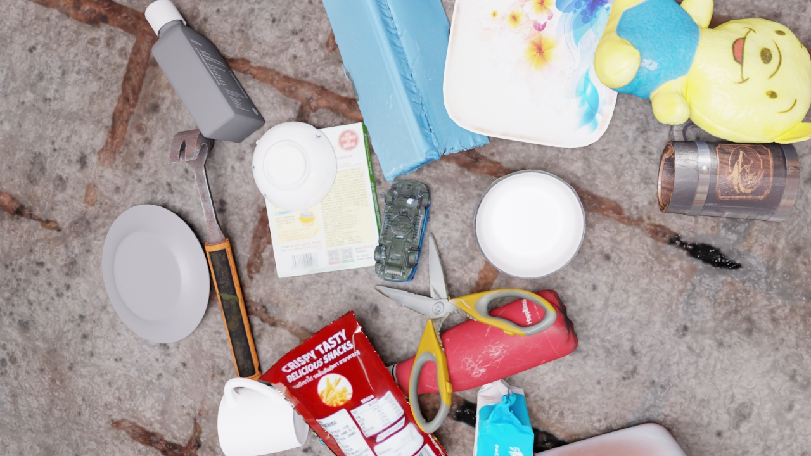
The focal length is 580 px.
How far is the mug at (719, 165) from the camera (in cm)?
59.4
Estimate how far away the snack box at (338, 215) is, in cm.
69.4
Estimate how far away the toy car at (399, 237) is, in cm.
66.7
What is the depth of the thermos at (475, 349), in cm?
65.5
